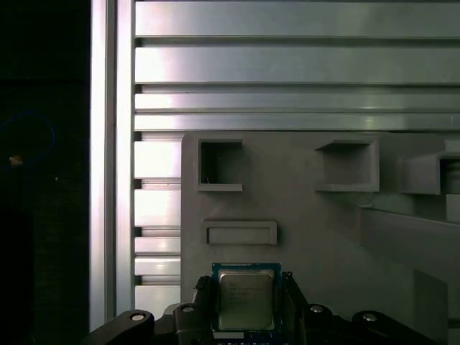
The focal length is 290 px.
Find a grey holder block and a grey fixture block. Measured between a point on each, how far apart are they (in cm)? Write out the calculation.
Grey holder block: pixel (218, 231), depth ≈ 22.0 cm
Grey fixture block: pixel (427, 174), depth ≈ 20.1 cm
Gap across the image ≈ 15.7 cm
Depth gap = 22.0 - 20.1 = 1.9 cm
Straight-line distance = √(gap across the image² + depth gap²) = √(15.7² + 1.9²) = 15.8 cm
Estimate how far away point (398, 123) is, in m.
0.240
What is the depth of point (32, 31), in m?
1.106
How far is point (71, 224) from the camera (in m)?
1.081
